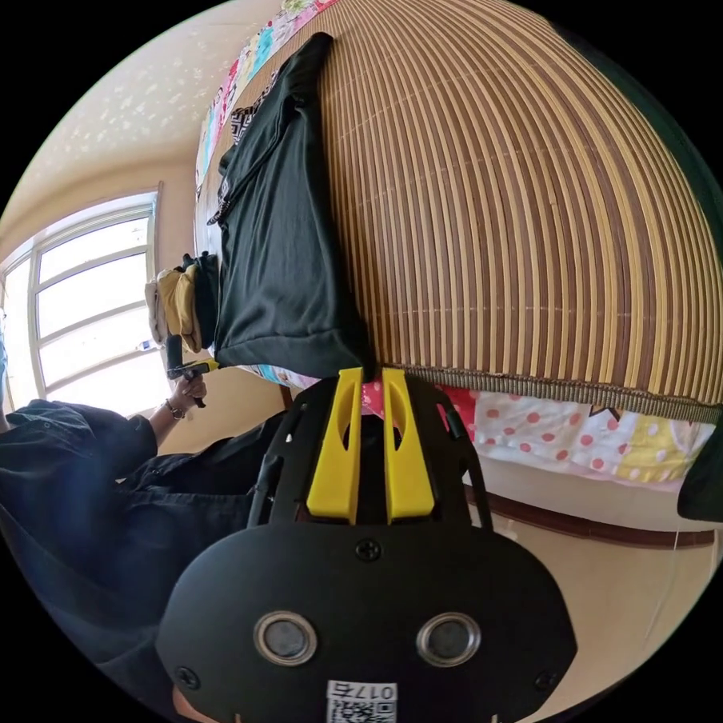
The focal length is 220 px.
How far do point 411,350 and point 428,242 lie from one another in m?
0.08

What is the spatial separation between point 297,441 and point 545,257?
15.3cm

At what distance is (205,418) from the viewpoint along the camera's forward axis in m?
1.56

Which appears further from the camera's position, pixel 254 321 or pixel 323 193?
pixel 254 321

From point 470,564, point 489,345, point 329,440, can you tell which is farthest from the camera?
point 489,345

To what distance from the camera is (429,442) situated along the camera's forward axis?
0.08m

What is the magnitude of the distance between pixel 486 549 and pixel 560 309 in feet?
0.40

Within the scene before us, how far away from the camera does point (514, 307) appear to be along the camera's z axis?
0.11m

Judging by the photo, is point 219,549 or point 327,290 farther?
point 327,290

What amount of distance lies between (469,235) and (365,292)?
0.10m

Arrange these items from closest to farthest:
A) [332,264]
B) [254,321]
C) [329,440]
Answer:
[329,440]
[332,264]
[254,321]

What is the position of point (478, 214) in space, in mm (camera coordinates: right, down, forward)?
(70, -91, 109)

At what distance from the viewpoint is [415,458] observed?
0.07 metres

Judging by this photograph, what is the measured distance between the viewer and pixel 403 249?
151 mm

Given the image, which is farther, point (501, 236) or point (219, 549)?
point (501, 236)

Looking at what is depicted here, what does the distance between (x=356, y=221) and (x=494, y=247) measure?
0.391 ft

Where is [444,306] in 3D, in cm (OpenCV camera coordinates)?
(5.5, -3.7, 14.1)

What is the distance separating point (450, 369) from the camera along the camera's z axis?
0.15 m

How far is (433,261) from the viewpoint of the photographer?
0.14 m

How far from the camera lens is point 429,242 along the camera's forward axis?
0.14 meters

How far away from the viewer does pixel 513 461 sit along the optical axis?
0.14 metres

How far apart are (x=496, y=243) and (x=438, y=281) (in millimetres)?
45

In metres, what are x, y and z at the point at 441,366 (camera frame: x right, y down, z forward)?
(0.056, 0.003, 0.151)
